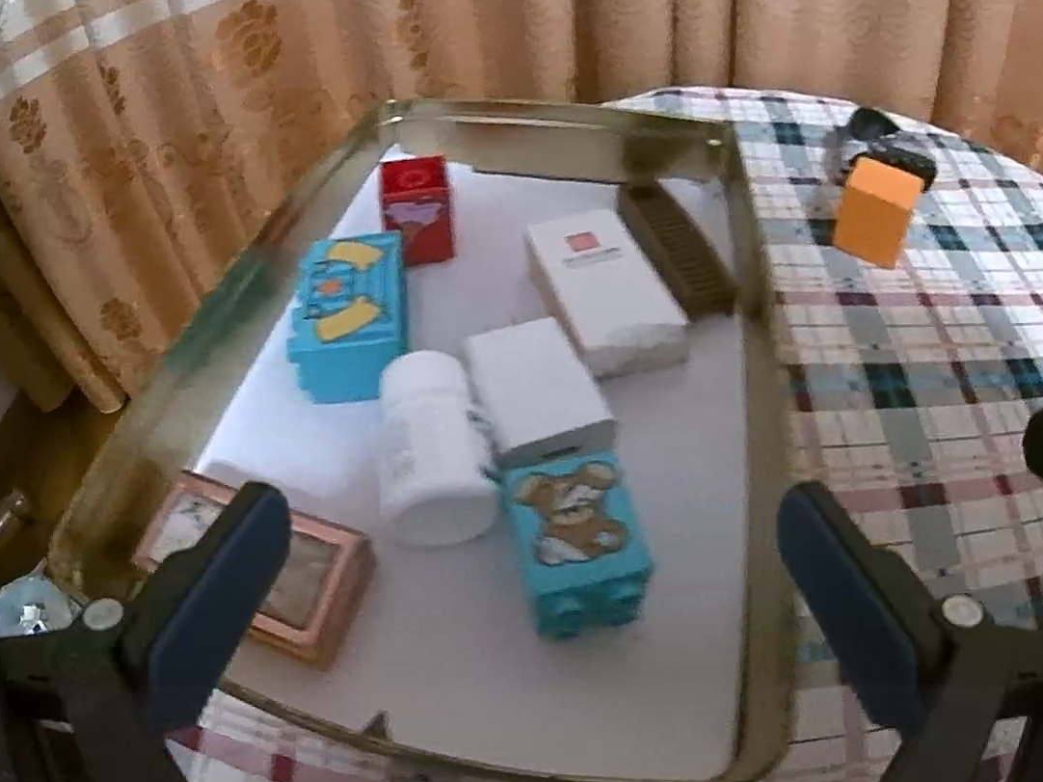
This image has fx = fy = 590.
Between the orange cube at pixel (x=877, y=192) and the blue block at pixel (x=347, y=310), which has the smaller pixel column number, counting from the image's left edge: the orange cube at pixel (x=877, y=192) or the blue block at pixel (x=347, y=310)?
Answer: The blue block.
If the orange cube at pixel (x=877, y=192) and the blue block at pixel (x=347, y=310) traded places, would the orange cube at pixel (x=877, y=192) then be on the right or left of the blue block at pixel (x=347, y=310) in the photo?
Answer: Left.
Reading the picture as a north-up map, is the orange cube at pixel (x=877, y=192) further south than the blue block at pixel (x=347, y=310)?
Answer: No.
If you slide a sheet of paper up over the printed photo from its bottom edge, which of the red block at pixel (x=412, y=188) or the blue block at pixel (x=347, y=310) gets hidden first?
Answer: The blue block.
